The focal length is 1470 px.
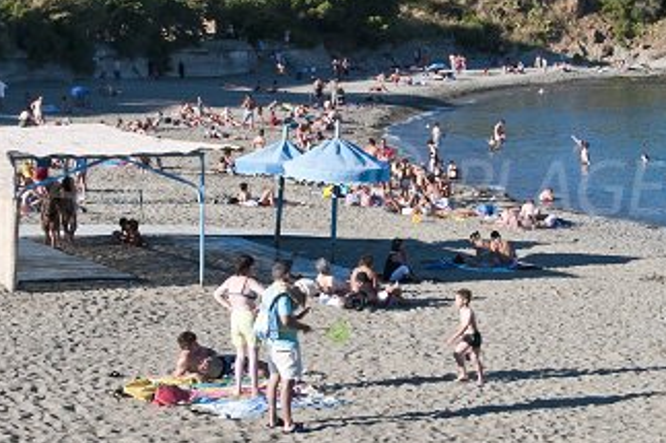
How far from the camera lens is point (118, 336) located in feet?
46.3

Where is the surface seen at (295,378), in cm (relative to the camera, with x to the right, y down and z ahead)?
(-26, 109, 1031)

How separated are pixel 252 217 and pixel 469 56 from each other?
5686cm

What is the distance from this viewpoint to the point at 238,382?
11497mm

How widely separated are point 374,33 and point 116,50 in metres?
19.7

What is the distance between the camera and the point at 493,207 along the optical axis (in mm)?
28391

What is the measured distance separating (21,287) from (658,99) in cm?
5070

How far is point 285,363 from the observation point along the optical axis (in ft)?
33.5

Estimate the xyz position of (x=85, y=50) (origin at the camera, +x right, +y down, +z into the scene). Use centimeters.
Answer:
(-884, -614, 5360)

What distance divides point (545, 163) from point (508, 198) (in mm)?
8844

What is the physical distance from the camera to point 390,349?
1394 centimetres

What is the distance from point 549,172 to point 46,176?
19.3m

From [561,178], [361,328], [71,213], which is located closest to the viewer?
[361,328]

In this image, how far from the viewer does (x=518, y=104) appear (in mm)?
61056

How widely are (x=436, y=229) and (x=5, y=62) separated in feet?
96.8

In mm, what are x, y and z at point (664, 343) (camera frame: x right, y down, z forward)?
(3419, 1256, 14966)

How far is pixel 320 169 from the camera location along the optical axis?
17.7 meters

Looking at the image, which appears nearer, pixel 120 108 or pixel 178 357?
pixel 178 357

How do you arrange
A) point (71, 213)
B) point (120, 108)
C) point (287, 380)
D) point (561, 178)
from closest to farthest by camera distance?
point (287, 380), point (71, 213), point (561, 178), point (120, 108)

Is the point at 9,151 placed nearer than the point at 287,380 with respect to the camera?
No

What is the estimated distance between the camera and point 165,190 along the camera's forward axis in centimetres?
2724

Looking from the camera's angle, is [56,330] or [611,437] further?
[56,330]

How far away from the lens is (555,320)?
16.0 metres
